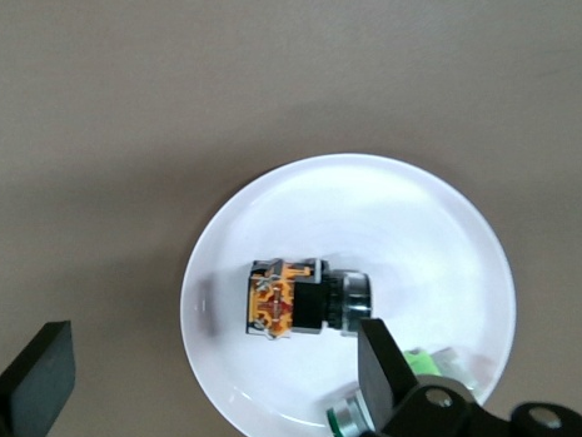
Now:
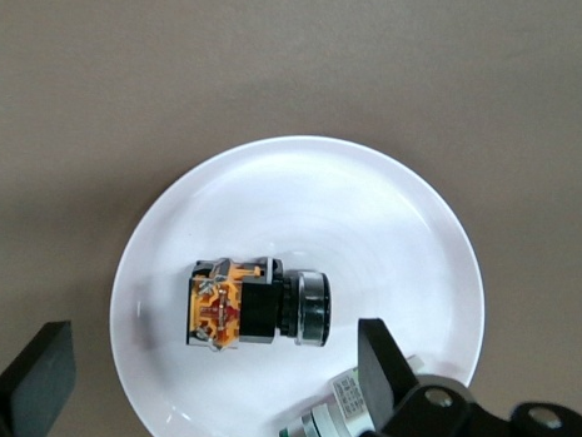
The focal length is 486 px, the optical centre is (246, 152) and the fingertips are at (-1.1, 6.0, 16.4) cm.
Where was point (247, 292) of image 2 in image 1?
[298, 290]
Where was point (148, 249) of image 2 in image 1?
[211, 251]
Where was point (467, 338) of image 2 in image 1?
[498, 334]
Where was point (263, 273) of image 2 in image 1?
[312, 273]
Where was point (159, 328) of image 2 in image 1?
[222, 319]
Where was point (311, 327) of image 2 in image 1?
[354, 321]
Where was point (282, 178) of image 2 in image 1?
[328, 189]
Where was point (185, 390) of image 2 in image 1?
[245, 373]
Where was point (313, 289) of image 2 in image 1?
[357, 288]
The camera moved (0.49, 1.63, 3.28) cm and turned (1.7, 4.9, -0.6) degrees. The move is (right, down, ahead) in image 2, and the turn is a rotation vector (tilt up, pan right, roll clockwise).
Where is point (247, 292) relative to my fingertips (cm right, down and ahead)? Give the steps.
Same point in image 1: (298, 290)
Lens distortion: small
Corrected for the turn = (298, 290) rotated by (-1.7, -4.9, 0.6) degrees = (255, 305)
Shift in y = 305 - 292 = 13 px
Pixels from centre = 305 - 152 = 153 px
Depth = (focal length * move down - pixels from centre * move ahead) / shift = (486 * 1.63 - 153 * 3.28) / 13 = (792.18 - 501.84) / 13 = 290.34 / 13 = 22.3 cm
Right of the camera = (x - centre x) * depth / focal length = (247 - 246) * 22.3 / 486 = 0.0 cm
Down from the camera = (y - centre y) * depth / focal length = (292 - 152) * 22.3 / 486 = 6.4 cm
Offset = (right, down, depth) - fingertips = (0.0, 6.4, 22.3) - (-1.1, 6.0, 16.4) = (1.1, 0.4, 5.9) cm
Between the fingers? no
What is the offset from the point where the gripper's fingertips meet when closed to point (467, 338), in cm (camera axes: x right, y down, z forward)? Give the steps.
Same point in image 1: (498, 334)
Lens distortion: small, but the parallax is too slight for a reliable depth
Estimated depth ~ 24.4 cm
Right of the camera ~ 11.2 cm
Down from the camera ~ 9.5 cm
Offset = (right, down, depth) - fingertips = (11.2, 9.5, 24.4) - (-1.1, 6.0, 16.4) = (12.3, 3.5, 8.0) cm
Between the fingers? no
